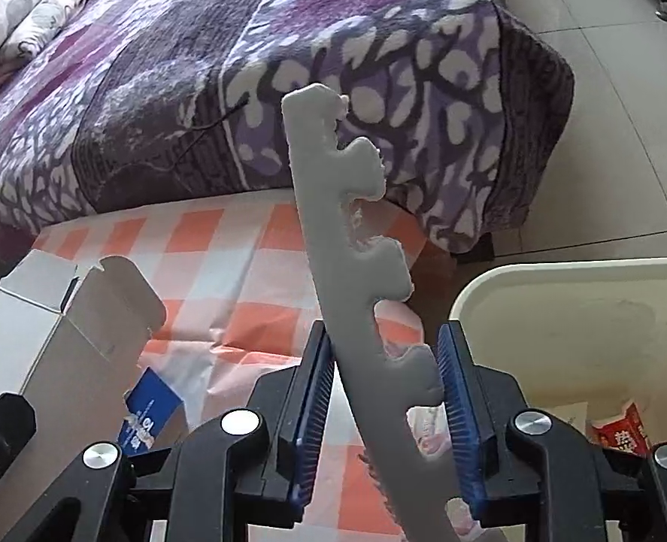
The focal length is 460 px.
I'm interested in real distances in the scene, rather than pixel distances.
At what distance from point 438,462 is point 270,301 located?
27.7 centimetres

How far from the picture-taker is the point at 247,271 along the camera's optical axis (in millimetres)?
399

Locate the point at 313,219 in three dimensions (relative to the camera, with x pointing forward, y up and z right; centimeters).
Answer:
(11.9, 1.3, -0.5)

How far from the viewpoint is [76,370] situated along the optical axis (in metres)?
0.177

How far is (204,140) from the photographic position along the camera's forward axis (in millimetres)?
468

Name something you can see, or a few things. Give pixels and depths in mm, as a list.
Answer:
- red packet (617, 428): 379 mm
- notched grey foam strip (358, 274): 115 mm

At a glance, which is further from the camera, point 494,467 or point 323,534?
point 323,534

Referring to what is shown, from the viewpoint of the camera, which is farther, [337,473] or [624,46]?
[624,46]

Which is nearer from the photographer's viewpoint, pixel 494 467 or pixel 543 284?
pixel 494 467

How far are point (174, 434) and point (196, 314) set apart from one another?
0.106 meters

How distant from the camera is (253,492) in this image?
72 mm

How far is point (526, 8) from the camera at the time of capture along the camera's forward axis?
95.3cm

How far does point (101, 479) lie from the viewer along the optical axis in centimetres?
6.7

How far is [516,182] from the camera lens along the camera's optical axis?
436 millimetres

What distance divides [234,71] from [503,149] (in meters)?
0.282

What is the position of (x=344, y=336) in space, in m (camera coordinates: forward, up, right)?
(0.114, -0.016, 0.003)

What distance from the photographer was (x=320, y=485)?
27.1 centimetres

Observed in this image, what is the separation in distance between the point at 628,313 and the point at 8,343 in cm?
38.5
